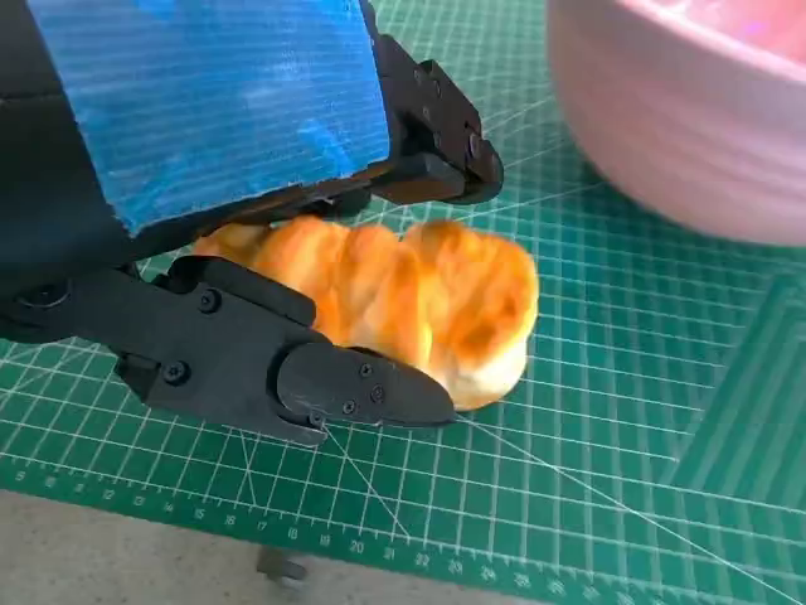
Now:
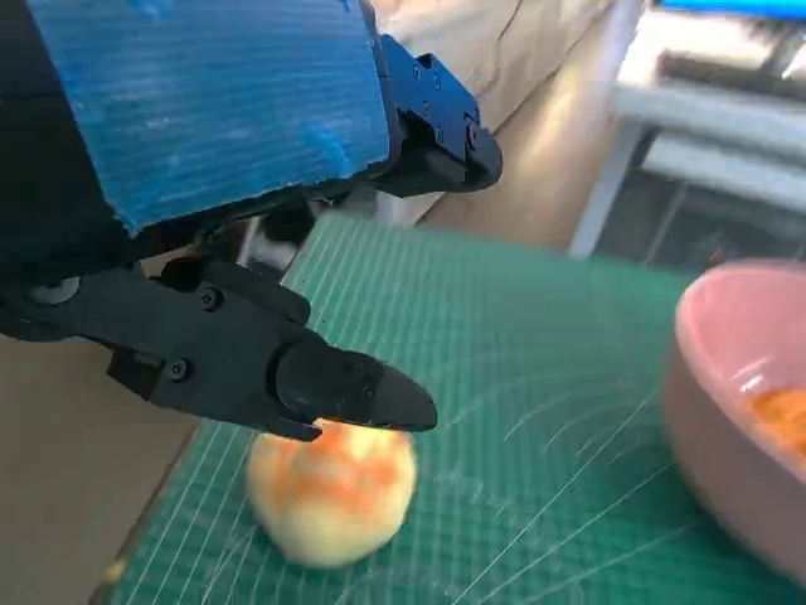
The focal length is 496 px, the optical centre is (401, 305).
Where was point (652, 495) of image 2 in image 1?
[558, 166]
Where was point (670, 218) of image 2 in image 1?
out of view
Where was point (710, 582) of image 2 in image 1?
[596, 238]
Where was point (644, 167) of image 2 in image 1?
out of view
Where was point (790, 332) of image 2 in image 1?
out of view
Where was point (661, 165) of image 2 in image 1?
out of view
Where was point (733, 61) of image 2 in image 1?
out of view
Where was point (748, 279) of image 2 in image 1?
out of view
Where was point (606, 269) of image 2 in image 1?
out of view
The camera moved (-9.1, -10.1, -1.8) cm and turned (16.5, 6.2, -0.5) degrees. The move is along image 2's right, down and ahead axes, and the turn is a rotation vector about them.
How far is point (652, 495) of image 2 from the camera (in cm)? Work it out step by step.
In image 1: (558, 166)
Lens distortion: small
With the camera's turn undone = (558, 166) rotated by (-16.5, -6.2, 0.5) degrees = (496, 315)
Disparity in y = 315 − 495 = -180 px
Pixels from centre = 315 − 305 = 10 px
Depth = (focal length × move down − pixels from centre × move ahead) ÷ disparity = (496 × (-10.1) − 10 × (-1.8)) ÷ (-180) = (-5009.6 − (-18)) ÷ (-180) = -4991.6 ÷ (-180) = 27.7 cm
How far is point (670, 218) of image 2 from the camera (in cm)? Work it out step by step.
In image 1: out of view, so can't triangulate
Estimated depth ≈ 114.2 cm
